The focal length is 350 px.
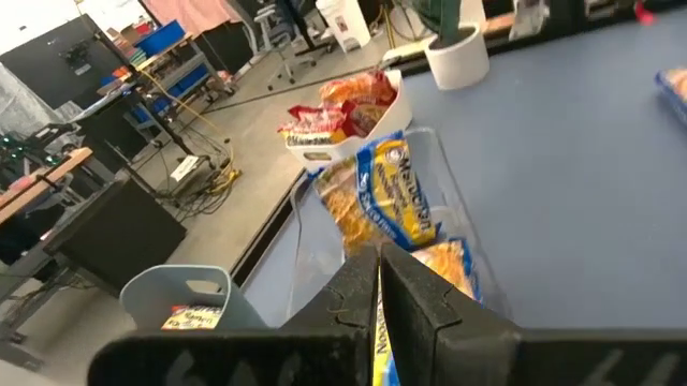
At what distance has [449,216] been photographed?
15.77 inches

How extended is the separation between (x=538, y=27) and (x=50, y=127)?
3106 mm

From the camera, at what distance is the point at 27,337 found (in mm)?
2590

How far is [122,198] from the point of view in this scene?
223.7cm

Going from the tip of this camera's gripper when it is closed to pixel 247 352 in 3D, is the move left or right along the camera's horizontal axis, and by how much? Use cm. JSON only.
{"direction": "left", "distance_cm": 2.0}

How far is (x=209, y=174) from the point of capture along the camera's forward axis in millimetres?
3202

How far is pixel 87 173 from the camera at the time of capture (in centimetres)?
243.8

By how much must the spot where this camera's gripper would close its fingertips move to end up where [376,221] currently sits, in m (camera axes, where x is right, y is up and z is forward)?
(0.021, -0.008, 0.262)

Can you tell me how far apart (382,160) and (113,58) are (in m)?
3.101

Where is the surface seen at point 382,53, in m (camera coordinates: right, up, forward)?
(0.365, 1.459, 3.529)

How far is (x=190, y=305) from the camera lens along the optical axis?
1.281 ft

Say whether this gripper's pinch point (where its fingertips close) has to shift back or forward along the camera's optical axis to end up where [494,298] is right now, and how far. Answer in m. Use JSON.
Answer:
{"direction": "forward", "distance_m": 0.196}

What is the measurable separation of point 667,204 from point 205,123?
452.2 centimetres

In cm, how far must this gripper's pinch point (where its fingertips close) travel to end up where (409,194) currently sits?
25.6

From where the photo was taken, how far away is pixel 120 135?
317.1 centimetres

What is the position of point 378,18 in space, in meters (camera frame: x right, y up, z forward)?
(0.378, 2.127, 4.140)

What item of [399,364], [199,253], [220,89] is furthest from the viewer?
[220,89]

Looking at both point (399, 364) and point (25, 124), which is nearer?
point (399, 364)

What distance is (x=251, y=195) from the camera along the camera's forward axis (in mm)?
2556

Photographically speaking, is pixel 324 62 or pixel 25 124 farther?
pixel 324 62

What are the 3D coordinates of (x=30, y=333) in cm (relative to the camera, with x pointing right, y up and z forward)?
(-237.7, -103.6, 259.2)

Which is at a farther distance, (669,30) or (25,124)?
(25,124)

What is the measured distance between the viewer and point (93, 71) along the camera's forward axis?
2568 millimetres

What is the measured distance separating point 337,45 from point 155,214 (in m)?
3.142

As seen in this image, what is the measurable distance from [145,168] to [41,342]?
173.4cm

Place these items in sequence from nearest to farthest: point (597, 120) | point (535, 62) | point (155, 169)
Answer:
point (597, 120)
point (535, 62)
point (155, 169)

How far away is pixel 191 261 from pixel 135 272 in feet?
1.236
